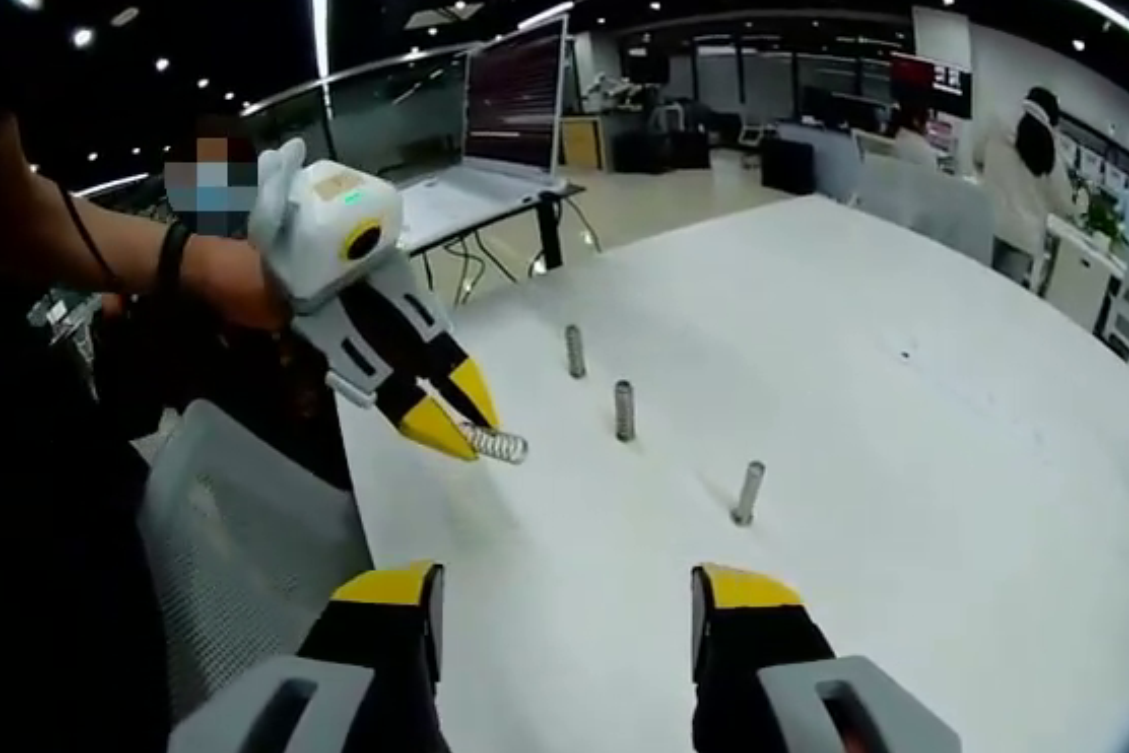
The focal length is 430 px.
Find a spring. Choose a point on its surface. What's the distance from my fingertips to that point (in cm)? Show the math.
Where the fingertips would meet: at (568, 580), depth ≈ 12.5 cm
Spring: at (496, 445), depth ≈ 24.3 cm
Ahead = object depth - fingertip depth = 24.3 - 12.5 = 11.8 cm
Right of the fingertips ≈ -3.8 cm
Down from the fingertips ≈ -2.7 cm
Straight-line distance = √(ahead² + right² + down²) = √(11.8² + (-3.8)² + (-2.7)²) = 12.7 cm
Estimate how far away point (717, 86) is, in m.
4.16
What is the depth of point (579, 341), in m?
0.42
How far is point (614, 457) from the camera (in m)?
0.35
